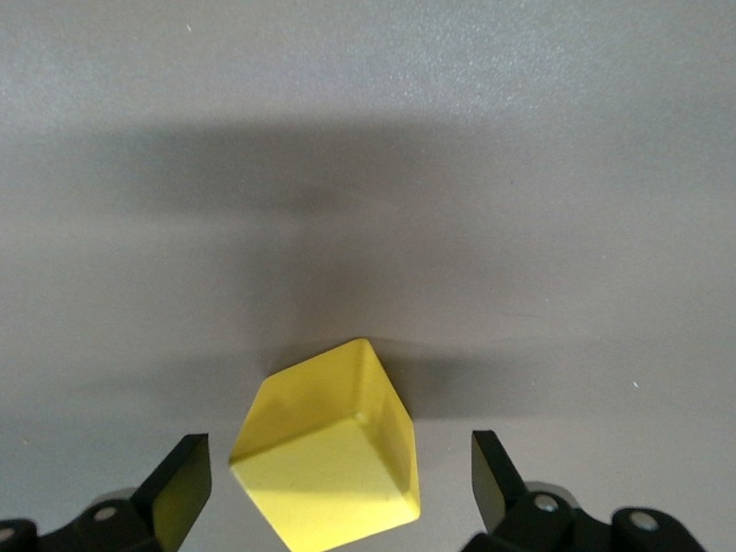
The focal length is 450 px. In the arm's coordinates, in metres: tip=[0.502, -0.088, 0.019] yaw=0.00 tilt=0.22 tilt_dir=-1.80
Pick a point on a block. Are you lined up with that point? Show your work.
Block: pixel (323, 459)
Spot straight below the gripper: (341, 439)
Gap right in the picture ≈ -0.002 m
Gap up in the picture ≈ 0.014 m (measured in the arm's xy plane; from this camera angle, the point appears below the landing spot)
Picture right, in the arm's axes = (cos(yaw), sin(yaw)) = (cos(0.00), sin(0.00)) = (1.000, 0.000)
Picture up, in the arm's axes = (-sin(yaw), cos(yaw)) = (0.000, 1.000)
Move = gap right × picture right + gap up × picture up = -0.002 × (1.000, 0.000) + 0.014 × (0.000, 1.000) = (-0.002, 0.014) m
Target = tip + move = (0.502, -0.088) + (-0.002, 0.014) = (0.500, -0.074) m
Distance to move = √((-0.002)² + 0.014²) = 0.014 m
Lined up (within 0.02 m)? 0.014 < 0.02, so yes
